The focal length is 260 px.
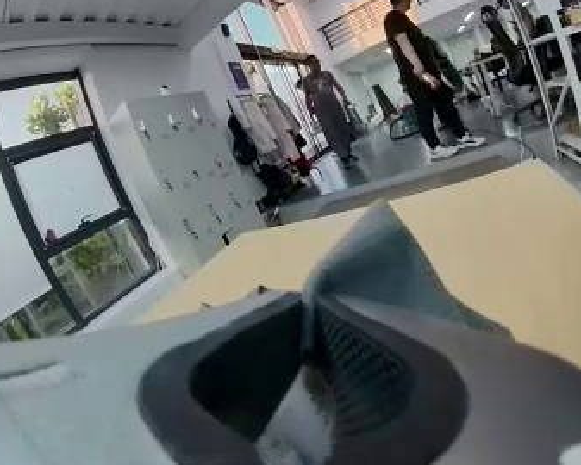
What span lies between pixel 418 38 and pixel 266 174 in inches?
92.63

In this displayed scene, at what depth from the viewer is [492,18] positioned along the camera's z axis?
1.448 metres

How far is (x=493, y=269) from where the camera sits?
31.3 centimetres

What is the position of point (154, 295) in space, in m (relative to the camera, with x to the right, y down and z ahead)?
(-1.198, 0.594, 2.243)

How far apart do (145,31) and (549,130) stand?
4133mm

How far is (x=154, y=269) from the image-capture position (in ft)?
8.353

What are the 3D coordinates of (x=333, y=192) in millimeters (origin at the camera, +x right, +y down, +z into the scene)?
(499, -460, 2956)

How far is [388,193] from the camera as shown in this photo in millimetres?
2353

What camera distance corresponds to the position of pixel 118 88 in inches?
79.52

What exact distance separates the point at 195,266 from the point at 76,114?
186.1cm

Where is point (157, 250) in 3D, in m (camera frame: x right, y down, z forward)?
(-1.296, 0.216, 2.478)

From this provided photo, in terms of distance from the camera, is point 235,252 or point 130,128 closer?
point 235,252

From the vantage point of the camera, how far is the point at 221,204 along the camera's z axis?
240.0cm

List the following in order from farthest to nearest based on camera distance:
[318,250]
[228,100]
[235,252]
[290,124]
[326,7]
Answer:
[326,7], [290,124], [228,100], [235,252], [318,250]

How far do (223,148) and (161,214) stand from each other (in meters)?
0.888

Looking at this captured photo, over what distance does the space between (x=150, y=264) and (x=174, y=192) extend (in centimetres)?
96.5

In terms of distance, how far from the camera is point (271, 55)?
14.116ft

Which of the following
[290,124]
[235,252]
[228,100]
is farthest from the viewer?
[290,124]

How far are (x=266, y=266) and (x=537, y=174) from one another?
680 millimetres

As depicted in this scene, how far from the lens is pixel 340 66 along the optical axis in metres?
4.965

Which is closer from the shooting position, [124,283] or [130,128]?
[130,128]

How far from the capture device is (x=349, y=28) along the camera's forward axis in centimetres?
437.4

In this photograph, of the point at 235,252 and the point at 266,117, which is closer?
the point at 235,252
